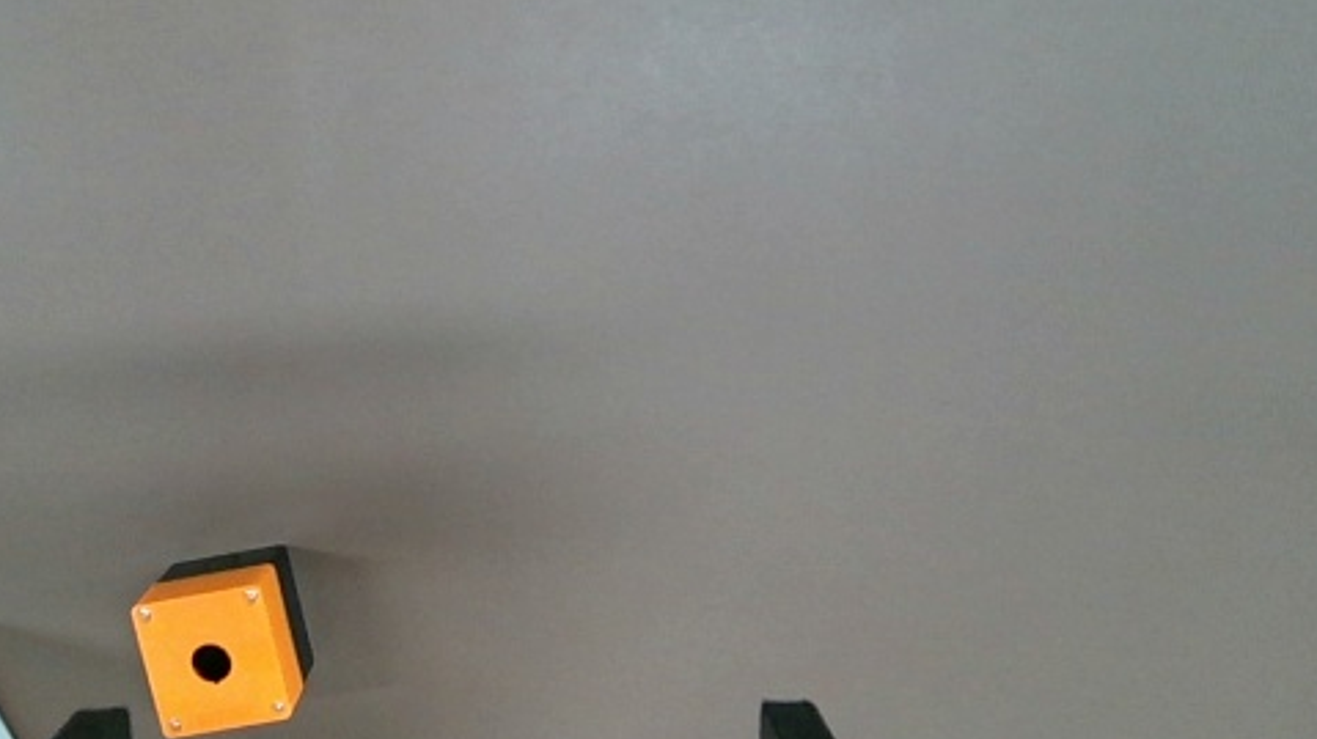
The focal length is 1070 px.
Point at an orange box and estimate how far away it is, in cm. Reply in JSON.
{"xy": [221, 630], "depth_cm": 56.2}
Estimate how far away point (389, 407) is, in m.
0.61
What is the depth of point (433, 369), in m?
0.60
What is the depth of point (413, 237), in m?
0.59
